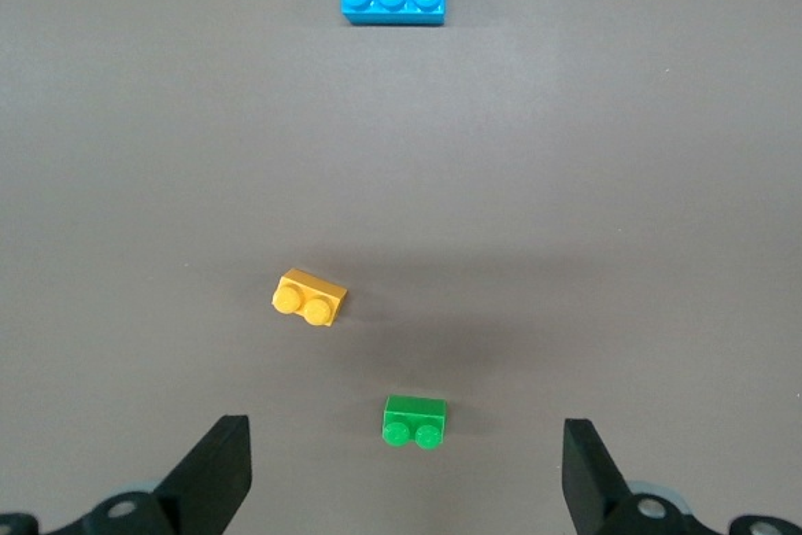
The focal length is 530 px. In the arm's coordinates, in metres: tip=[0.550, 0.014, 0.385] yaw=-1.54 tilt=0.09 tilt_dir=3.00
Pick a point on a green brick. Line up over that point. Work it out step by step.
Green brick: pixel (413, 419)
Spot straight below the gripper: (438, 223)
Gap right in the image ≈ -0.029 m
Gap up in the image ≈ -0.194 m
Image right, in the arm's axes = (cos(yaw), sin(yaw)) = (cos(-1.54), sin(-1.54)) = (0.031, -1.000)
Image up, in the arm's axes = (-sin(yaw), cos(yaw)) = (1.000, 0.031)
Move = gap right × image right + gap up × image up = -0.029 × (0.031, -1.000) + (-0.194) × (1.000, 0.031) = (-0.195, 0.023) m
New position = tip + move = (0.550, 0.014) + (-0.195, 0.023) = (0.355, 0.037) m
Length of the move = √((-0.195)² + 0.023²) = 0.196 m
Lined up before the move (within 0.02 m)? 0.196 ≥ 0.02, so no
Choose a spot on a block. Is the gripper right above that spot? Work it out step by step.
Block: pixel (373, 0)
Spot straight below the gripper: (438, 223)
Gap right in the image ≈ -0.056 m
Gap up in the image ≈ 0.211 m
Image right, in the arm's axes = (cos(yaw), sin(yaw)) = (cos(-1.54), sin(-1.54)) = (0.031, -1.000)
Image up, in the arm's axes = (-sin(yaw), cos(yaw)) = (1.000, 0.031)
Move = gap right × image right + gap up × image up = -0.056 × (0.031, -1.000) + 0.211 × (1.000, 0.031) = (0.209, 0.063) m
New position = tip + move = (0.550, 0.014) + (0.209, 0.063) = (0.759, 0.077) m
Length of the move = √(0.209² + 0.063²) = 0.218 m
Lined up (within 0.02 m)? 0.218 ≥ 0.02, so no
